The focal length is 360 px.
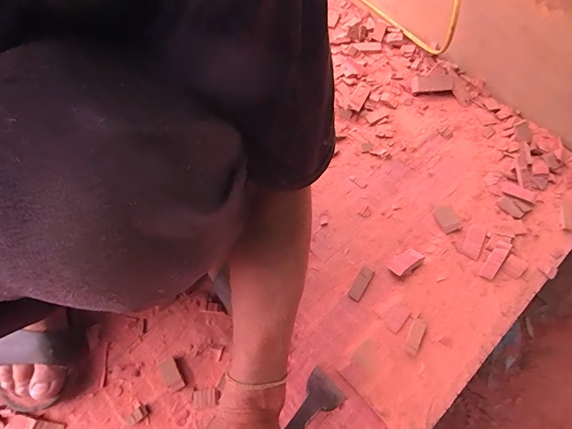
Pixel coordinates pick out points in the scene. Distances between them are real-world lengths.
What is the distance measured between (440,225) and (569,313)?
4.472 feet

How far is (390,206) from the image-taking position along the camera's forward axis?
567mm

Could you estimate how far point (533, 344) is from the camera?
1.36 metres

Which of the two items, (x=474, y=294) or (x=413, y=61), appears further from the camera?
(x=413, y=61)

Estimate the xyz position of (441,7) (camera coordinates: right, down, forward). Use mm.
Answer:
(286, -380, 632)

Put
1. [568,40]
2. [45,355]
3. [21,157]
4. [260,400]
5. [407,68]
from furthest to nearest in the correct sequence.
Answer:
1. [407,68]
2. [568,40]
3. [45,355]
4. [260,400]
5. [21,157]

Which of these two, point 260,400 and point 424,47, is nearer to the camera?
point 260,400

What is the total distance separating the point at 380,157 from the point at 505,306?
30.0cm

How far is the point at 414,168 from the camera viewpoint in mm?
597

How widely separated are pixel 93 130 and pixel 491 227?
55.2 cm

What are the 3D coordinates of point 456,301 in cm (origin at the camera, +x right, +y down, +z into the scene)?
(24.1, 12.3, 48.5)

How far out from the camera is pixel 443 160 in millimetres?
605

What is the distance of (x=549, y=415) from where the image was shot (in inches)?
48.10

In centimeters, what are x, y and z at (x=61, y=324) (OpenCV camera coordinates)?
(-28.1, 13.9, 46.9)

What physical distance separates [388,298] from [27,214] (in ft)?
1.50

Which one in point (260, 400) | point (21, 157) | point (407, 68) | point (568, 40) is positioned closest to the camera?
point (21, 157)

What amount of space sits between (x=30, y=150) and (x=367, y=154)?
21.56 inches

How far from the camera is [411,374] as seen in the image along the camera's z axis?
445 millimetres

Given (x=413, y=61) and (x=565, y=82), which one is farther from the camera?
(x=413, y=61)

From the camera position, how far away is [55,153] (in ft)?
0.40

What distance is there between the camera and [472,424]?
1242 millimetres

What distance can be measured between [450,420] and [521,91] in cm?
117.9

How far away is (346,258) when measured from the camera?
534 mm
